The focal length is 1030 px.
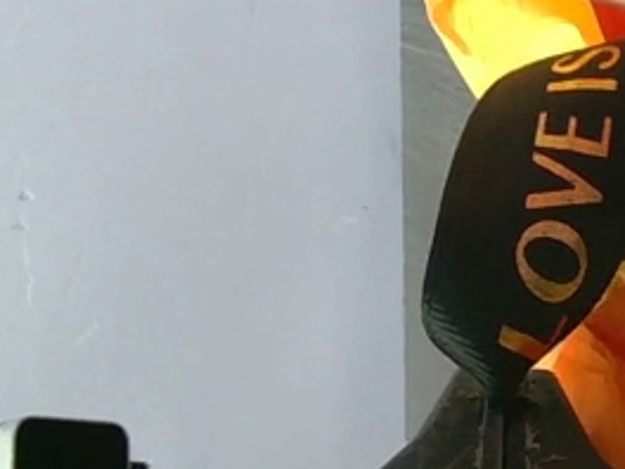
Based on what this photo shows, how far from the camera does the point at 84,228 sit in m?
0.55

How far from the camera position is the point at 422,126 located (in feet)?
1.47

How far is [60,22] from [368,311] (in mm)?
220

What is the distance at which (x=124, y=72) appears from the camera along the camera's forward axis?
0.53m

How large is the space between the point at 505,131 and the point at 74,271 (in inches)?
17.51

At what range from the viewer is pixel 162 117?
54.2 cm

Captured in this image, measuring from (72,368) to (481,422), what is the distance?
0.48 m

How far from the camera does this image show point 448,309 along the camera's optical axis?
0.412ft

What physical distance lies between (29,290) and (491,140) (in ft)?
1.48

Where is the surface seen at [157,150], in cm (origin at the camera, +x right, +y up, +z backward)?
(-7.5, 4.2, -54.7)

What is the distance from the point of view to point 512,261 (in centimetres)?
12.5

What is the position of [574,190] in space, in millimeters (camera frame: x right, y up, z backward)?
(33, 6, -128)

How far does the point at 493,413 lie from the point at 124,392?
18.81 inches

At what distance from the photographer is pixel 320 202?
0.57 metres

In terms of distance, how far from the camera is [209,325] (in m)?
0.58

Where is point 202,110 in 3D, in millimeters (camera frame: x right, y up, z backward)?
(-53, 63, -546)

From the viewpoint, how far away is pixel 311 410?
605mm

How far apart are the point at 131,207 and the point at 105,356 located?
0.08 metres
